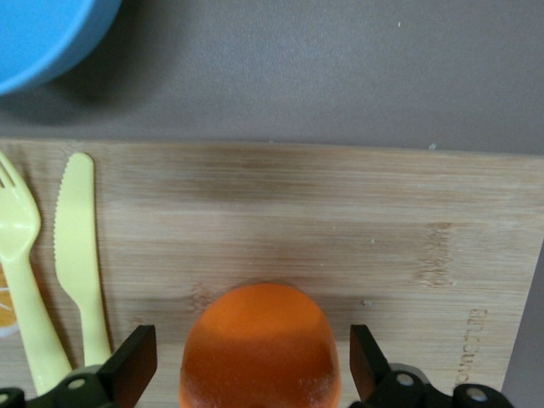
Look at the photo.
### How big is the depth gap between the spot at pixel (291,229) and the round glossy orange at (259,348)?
Roughly 0.036 metres farther from the camera.

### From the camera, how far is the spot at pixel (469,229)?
Its depth is about 0.168 metres.

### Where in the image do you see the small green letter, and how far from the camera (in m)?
No small green letter in view, so I can't say.

